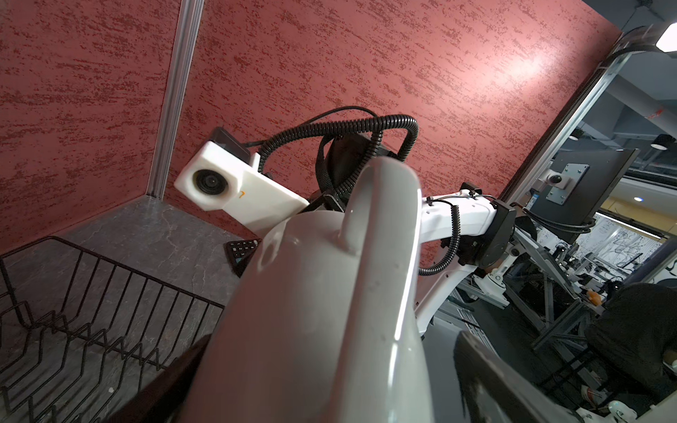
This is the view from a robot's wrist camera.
[request] Is the spot at (377, 184) in front of the spot at (142, 139), as seen from the camera?
[reply] Yes.
[request] Judging from the image, how far is the spot at (377, 184) from the spot at (142, 139) (m)?
[reply] 0.796
[request] Give the depth of the spot at (610, 55) relative to the camera. Answer in m.
[reply] 0.609
[request] does the camera sit more than 1 m from the spot at (344, 64)
[reply] No.
[request] For the log: distance between the spot at (524, 86) and the spot at (485, 244) (m)?
[reply] 0.528
[request] Compare the depth of the spot at (485, 244) and the spot at (524, 86); which is closer to the camera?
[reply] spot at (485, 244)
[request] Find the real distance, not the image one, between the spot at (177, 376) and the spot at (344, 64). Answer in m.
[reply] 0.711
